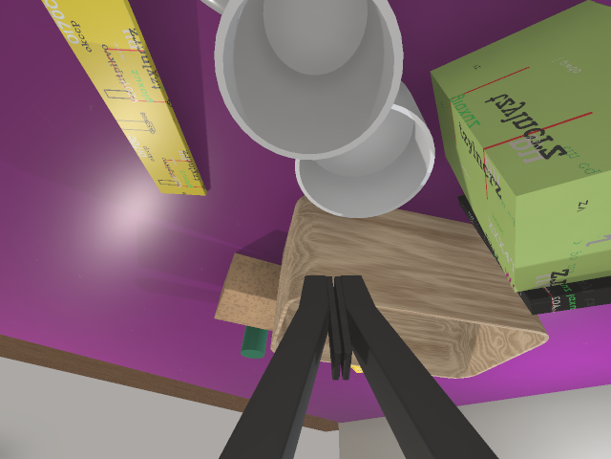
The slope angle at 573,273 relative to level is 0°.
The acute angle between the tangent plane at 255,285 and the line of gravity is 0°.
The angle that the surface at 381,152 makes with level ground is 0°.
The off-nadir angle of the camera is 47°.
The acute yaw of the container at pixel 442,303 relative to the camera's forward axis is 80°.
